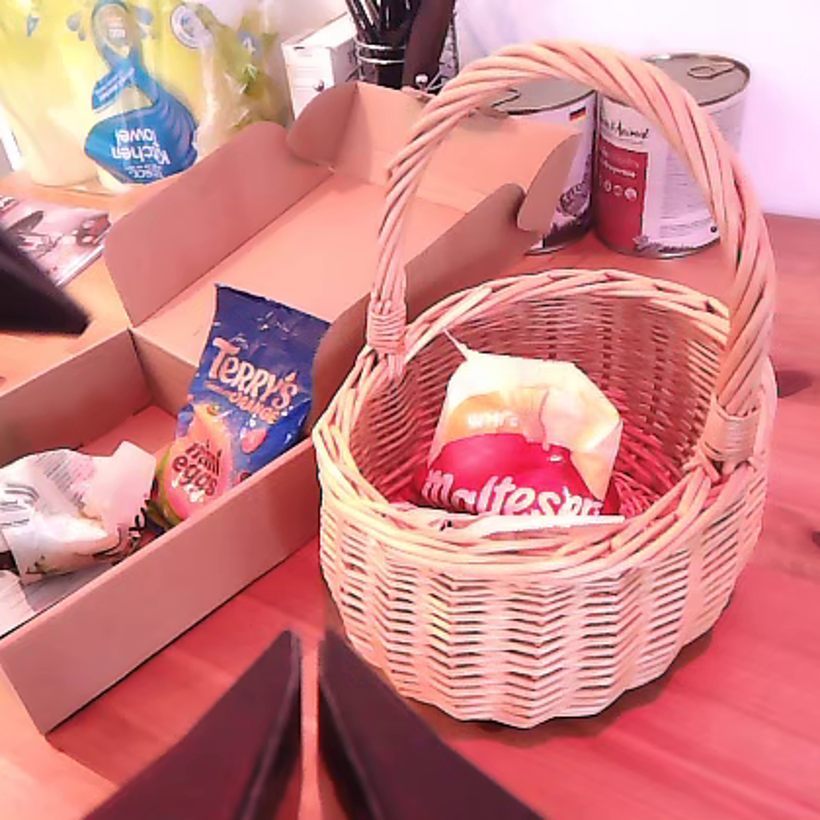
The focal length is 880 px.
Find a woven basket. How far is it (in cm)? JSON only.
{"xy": [518, 629], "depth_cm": 33.7}
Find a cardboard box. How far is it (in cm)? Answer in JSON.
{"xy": [274, 219], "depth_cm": 64.2}
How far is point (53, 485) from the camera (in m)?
0.51
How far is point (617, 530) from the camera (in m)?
0.32
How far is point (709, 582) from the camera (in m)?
0.36
